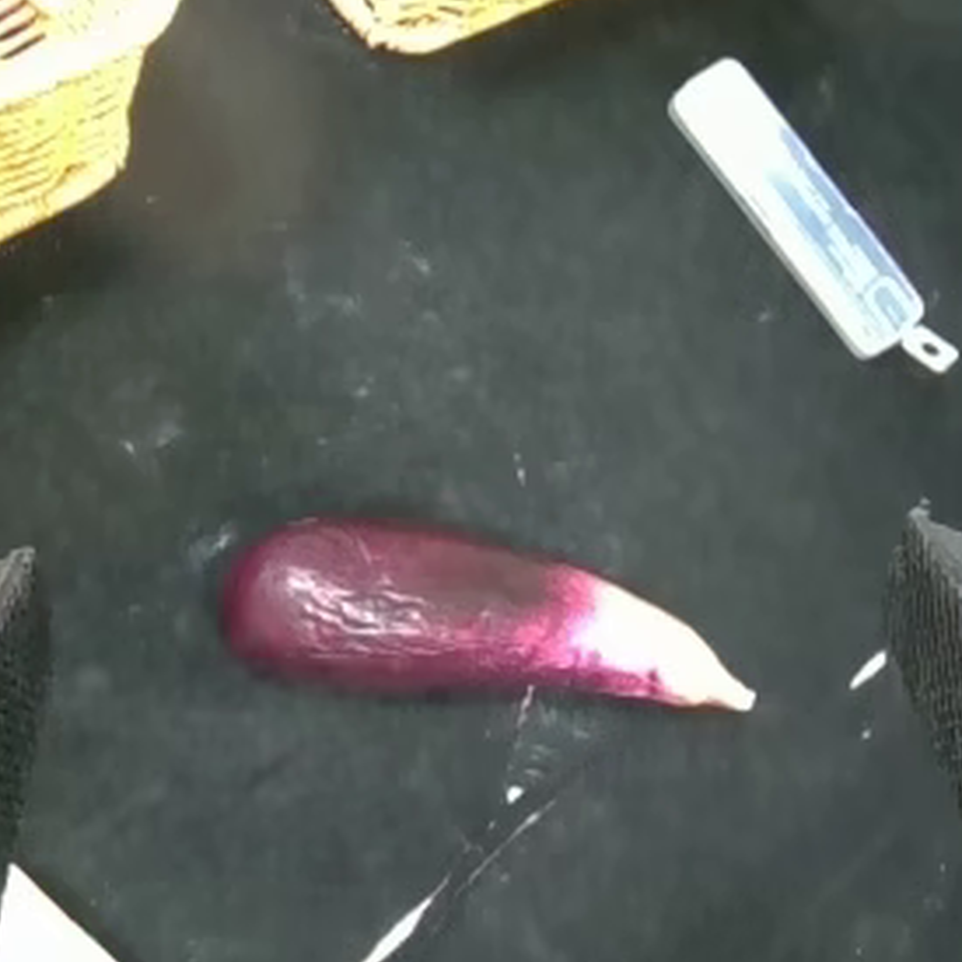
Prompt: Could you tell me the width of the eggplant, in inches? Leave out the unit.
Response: 1.6

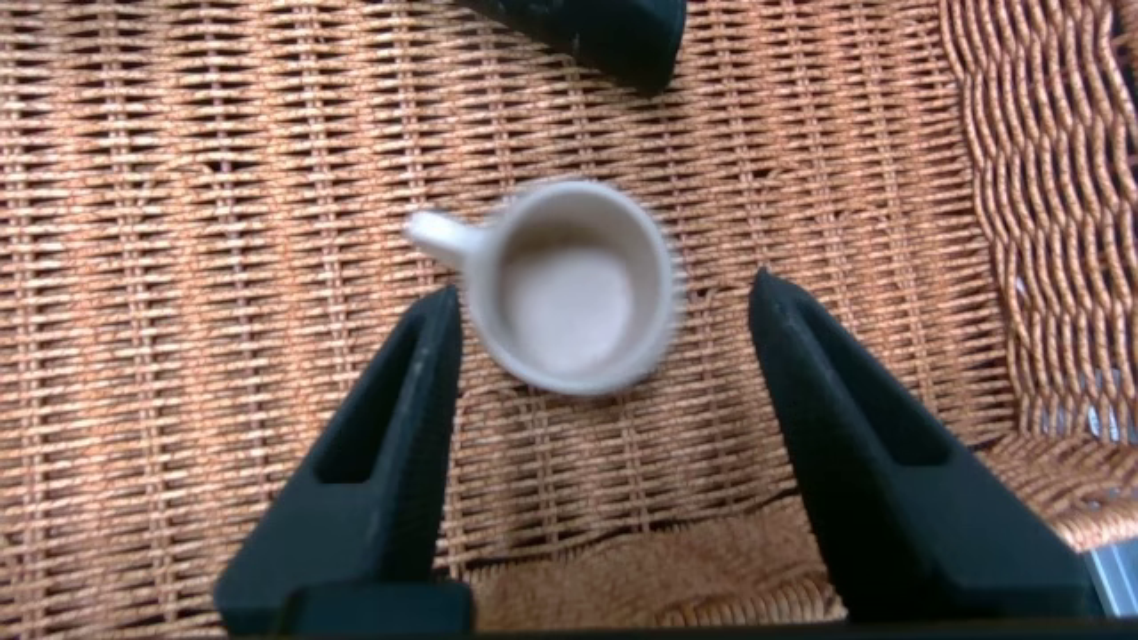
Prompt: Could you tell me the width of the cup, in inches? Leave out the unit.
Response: 2.1

